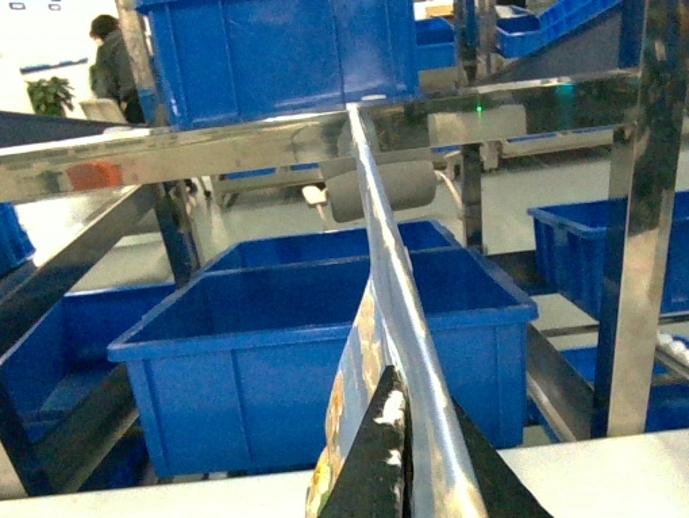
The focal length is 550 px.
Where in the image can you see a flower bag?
(364,375)

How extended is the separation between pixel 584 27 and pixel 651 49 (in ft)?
0.587

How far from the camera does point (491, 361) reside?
59.2 centimetres

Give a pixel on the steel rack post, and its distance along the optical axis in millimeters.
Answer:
(647, 185), 428 millimeters

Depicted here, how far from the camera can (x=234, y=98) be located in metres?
0.685

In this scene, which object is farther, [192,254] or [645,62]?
[192,254]

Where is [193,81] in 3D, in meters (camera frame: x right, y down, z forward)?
(-0.189, -0.223, 0.687)

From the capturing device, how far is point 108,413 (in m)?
0.838

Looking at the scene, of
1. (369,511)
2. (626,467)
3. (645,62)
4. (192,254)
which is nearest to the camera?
(369,511)

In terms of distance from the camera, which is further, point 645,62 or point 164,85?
point 164,85

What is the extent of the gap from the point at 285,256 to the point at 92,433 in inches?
22.03

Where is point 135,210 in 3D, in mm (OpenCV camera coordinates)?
(-406, -95, 1066)

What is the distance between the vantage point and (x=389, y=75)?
678 mm

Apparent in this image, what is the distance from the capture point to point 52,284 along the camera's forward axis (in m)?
0.786

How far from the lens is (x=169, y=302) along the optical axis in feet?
2.568

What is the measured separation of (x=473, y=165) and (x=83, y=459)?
33.63 inches

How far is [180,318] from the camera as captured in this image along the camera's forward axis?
2.604 feet

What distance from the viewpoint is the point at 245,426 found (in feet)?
2.026

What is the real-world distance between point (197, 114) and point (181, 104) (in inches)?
0.90
